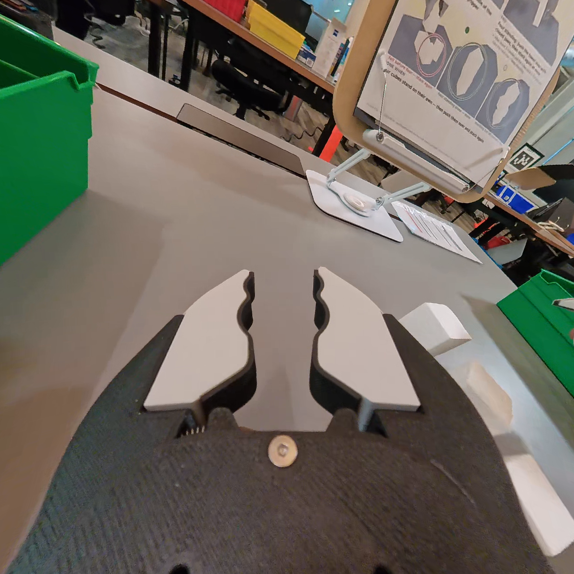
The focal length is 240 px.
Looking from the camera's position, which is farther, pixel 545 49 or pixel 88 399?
pixel 545 49

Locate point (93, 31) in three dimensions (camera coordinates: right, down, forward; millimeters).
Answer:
(-1916, -2532, 2384)

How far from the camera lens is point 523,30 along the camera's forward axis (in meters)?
0.33

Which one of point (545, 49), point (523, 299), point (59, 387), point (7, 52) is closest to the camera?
point (59, 387)

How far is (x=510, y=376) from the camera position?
365 millimetres

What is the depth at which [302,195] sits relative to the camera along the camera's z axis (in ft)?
1.47

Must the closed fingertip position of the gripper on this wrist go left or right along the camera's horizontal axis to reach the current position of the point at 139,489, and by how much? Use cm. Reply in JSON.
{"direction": "left", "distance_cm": 2.6}

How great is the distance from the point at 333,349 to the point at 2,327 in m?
0.19

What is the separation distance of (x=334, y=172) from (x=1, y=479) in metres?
0.54

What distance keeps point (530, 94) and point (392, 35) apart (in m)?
0.26

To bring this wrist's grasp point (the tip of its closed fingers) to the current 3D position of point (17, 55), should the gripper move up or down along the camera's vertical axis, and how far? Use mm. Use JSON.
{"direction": "up", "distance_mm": 152}

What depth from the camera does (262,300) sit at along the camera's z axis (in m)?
0.24

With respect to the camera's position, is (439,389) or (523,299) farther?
(523,299)

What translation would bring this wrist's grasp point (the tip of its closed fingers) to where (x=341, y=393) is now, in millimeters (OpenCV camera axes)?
(17, 39, -77)

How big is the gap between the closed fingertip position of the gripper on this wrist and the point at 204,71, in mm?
4349

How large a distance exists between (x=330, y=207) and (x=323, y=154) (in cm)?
277.0

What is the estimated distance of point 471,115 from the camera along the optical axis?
36.2 centimetres

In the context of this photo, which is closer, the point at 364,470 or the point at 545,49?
the point at 364,470

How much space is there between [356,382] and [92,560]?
60 mm

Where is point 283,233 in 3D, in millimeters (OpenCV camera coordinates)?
(-5, -75, 338)

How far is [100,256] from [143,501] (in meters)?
0.21

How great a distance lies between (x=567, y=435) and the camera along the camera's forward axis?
13.14 inches

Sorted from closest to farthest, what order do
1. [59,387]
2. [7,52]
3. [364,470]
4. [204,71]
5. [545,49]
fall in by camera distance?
[364,470] < [59,387] < [7,52] < [545,49] < [204,71]

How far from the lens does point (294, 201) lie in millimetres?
415

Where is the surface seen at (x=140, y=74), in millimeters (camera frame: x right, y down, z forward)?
(-281, -408, 463)

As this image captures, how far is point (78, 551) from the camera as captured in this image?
38mm

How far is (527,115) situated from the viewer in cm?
38.7
